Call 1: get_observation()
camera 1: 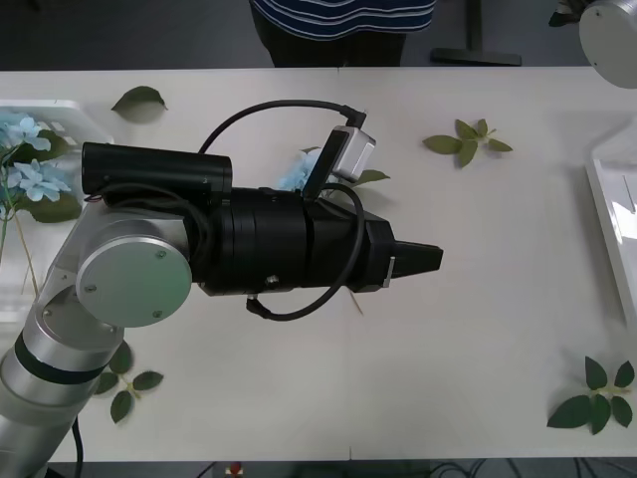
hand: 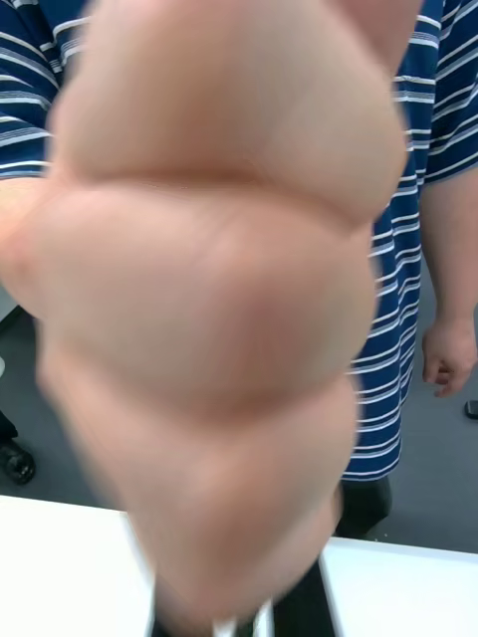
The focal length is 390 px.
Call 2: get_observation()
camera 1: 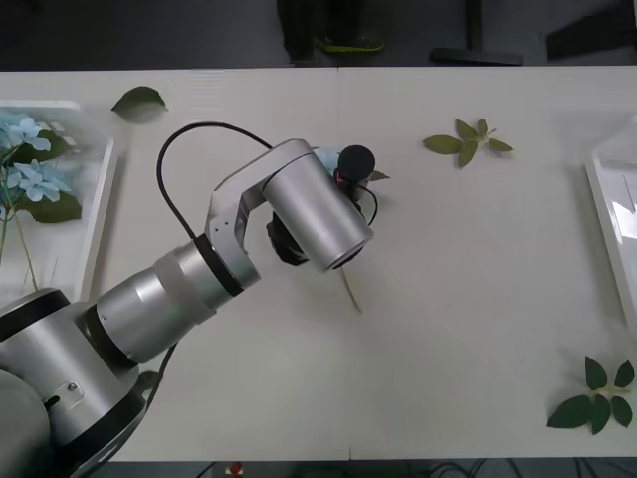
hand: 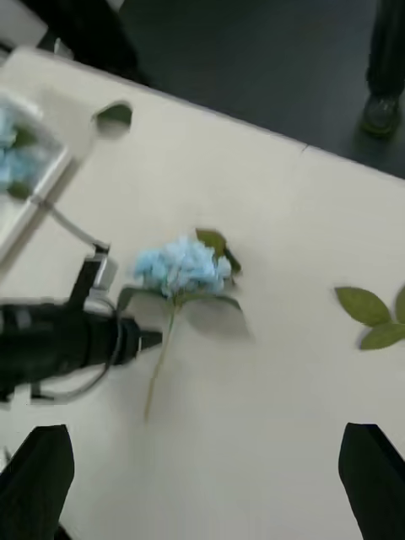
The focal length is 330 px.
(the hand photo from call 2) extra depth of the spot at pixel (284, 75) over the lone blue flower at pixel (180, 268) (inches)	37.8
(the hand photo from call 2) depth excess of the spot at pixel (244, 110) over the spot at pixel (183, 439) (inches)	38.2
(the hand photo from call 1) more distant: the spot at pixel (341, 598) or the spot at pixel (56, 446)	spot at pixel (56, 446)
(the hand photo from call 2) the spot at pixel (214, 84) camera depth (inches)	60.7
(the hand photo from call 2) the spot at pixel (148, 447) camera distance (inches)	19.7
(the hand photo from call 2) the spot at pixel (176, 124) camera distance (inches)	25.2
